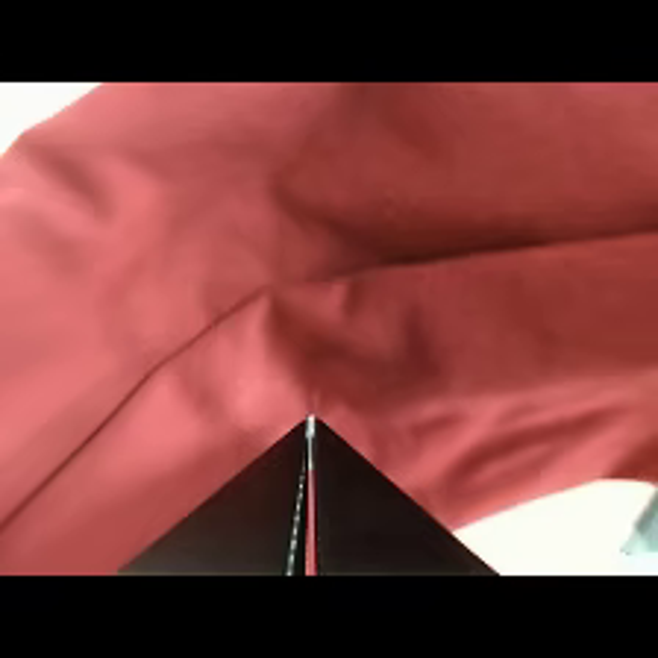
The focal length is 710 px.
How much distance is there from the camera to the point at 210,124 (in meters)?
0.193

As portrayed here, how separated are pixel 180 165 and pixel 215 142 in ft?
0.039

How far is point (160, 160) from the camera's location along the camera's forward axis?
19.2 centimetres

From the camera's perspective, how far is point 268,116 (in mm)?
200

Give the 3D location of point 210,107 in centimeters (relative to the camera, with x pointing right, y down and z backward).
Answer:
(-2.6, -6.3, -19.2)

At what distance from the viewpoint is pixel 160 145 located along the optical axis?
190 mm

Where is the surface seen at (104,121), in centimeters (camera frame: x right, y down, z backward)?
(-5.2, -5.6, -18.2)

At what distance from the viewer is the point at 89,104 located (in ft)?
0.584

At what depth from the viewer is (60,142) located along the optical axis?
178 mm

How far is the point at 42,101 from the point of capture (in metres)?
0.172

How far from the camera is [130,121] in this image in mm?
185

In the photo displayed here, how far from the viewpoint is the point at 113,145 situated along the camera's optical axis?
0.607ft

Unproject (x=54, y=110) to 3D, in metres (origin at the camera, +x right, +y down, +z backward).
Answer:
(-0.062, -0.057, -0.174)
